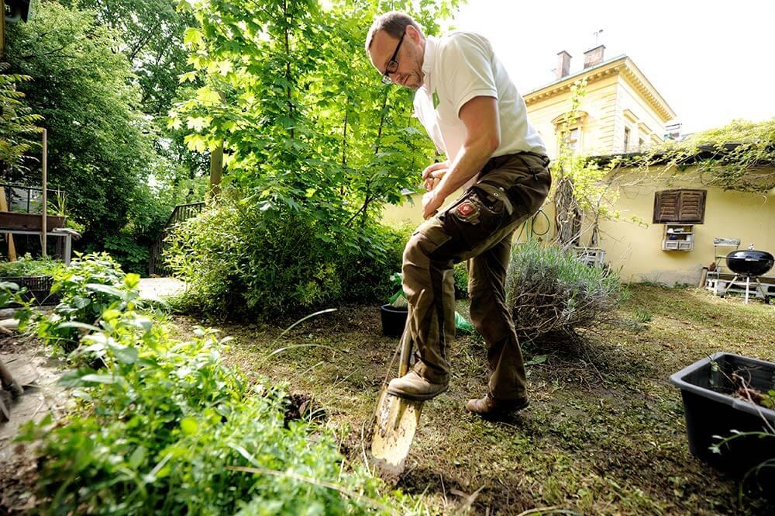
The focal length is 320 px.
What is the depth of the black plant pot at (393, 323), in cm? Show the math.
Endpoints: (392, 305), (392, 337)
True size: about 27.9 cm
Size in the image = 337 - 305 = 32 px
Depth = focal length * true size / size in the image = 320 * 27.9 / 32 = 279.0 cm
